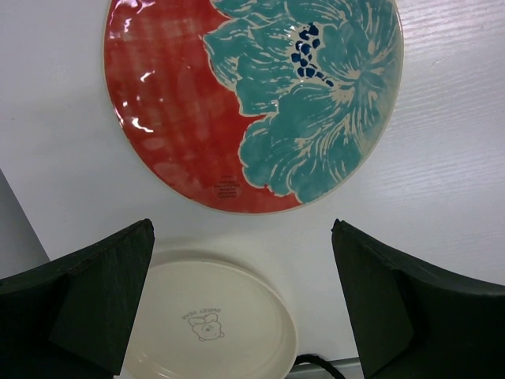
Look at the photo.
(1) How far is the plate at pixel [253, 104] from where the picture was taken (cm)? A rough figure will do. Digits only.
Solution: 25
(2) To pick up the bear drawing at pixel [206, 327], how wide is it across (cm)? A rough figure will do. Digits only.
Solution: 3
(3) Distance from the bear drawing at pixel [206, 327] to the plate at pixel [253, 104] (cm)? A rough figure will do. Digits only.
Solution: 24
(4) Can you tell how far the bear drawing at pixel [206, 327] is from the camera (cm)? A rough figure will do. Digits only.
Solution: 34
